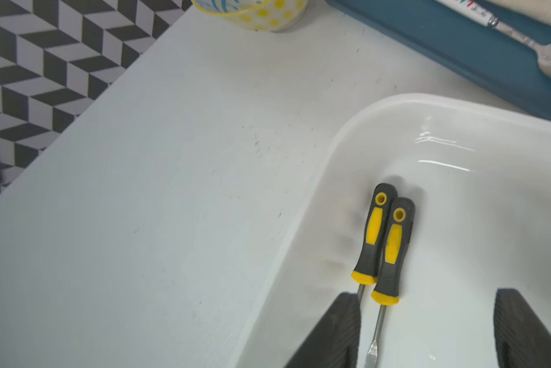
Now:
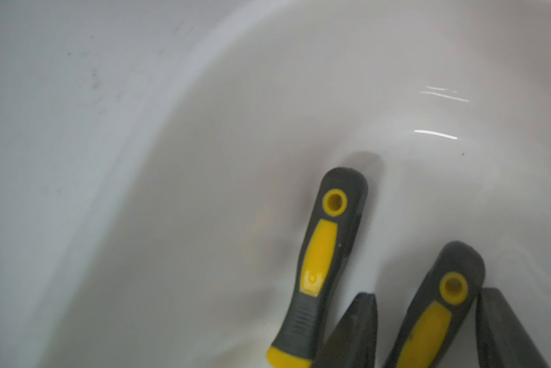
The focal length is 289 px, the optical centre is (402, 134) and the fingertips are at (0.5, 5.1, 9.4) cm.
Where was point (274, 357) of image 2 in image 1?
[355, 275]
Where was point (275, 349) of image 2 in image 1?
[355, 272]
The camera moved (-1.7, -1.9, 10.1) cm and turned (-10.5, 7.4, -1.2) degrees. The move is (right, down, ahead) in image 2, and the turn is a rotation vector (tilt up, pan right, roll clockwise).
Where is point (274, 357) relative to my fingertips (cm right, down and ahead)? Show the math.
Same point in image 1: (355, 275)
Lens distortion: small
Without the rotation = (355, 275) rotated by (10.5, -7.4, 1.2) degrees = (318, 216)
Disparity in y = 216 - 357 = -141 px
Pixels from centre = 216 - 134 = 82 px
Depth = (focal length * move down - pixels from centre * move ahead) / disparity = (289 * (-1.9) - 82 * 10.1) / (-141) = (-549.1 - 828.2) / (-141) = -1377.3 / (-141) = 9.8 cm
Right of the camera ~ -4.4 cm
Down from the camera ~ 7.1 cm
From the fingertips = (right, down, depth) - fingertips = (-4.4, 7.1, 9.8) - (0.5, 5.1, 9.4) = (-4.9, 2.0, 0.4) cm
Between the fingers? no
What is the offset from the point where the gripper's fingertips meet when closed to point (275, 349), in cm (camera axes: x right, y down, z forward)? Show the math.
Same point in image 1: (355, 272)
Lens distortion: small
Without the rotation = (355, 272) rotated by (10.5, -7.4, 1.2) degrees = (318, 213)
Disparity in y = 213 - 349 = -136 px
Pixels from centre = 213 - 134 = 79 px
Depth = (focal length * move down - pixels from centre * move ahead) / disparity = (289 * (-1.9) - 79 * 10.1) / (-136) = (-549.1 - 797.9) / (-136) = -1347 / (-136) = 9.9 cm
Right of the camera ~ -4.4 cm
Down from the camera ~ 6.9 cm
From the fingertips = (right, down, depth) - fingertips = (-4.4, 6.9, 9.9) - (0.5, 5.1, 9.4) = (-4.9, 1.8, 0.5) cm
Between the fingers? no
